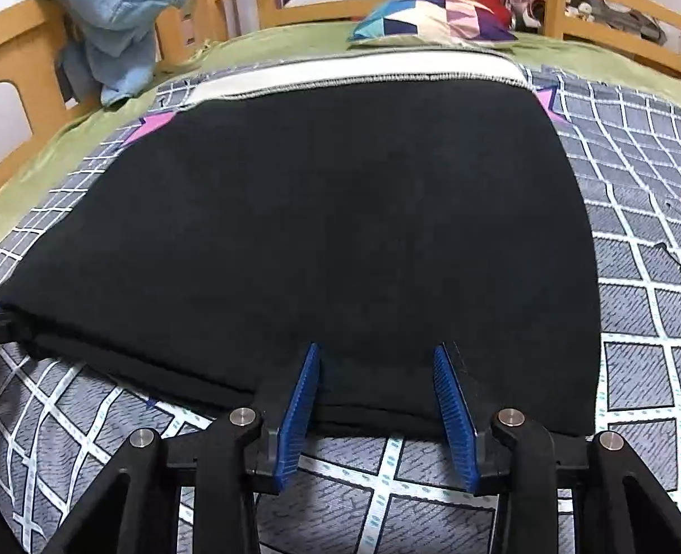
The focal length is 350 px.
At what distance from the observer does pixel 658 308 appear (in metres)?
0.13

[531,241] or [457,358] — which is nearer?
[457,358]

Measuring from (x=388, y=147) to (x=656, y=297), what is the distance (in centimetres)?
17.4

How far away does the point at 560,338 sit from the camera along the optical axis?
10.9 centimetres

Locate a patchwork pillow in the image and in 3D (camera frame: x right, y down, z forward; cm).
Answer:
[431,19], at (18.3, -55.6, 58.0)

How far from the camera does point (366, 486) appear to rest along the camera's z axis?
0.10 m

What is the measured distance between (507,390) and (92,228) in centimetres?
23.2

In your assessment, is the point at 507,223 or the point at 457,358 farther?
the point at 507,223

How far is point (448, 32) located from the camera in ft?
1.90

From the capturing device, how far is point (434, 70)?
206 millimetres

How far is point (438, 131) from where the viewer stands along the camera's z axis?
17.1 centimetres

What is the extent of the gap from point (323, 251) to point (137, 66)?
868mm

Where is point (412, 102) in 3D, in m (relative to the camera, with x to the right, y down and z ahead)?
(0.042, -0.106, 0.189)

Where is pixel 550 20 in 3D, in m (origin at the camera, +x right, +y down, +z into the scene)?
(0.612, -0.778, 0.686)

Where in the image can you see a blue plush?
(112,5)

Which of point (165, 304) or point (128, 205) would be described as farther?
point (128, 205)

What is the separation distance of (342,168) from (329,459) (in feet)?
0.44

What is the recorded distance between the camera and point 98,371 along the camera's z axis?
0.463ft

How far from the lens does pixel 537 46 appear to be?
24.50 inches
